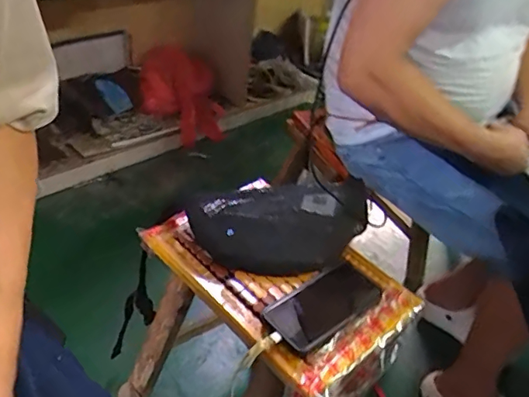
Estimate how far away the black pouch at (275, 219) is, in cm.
75.6
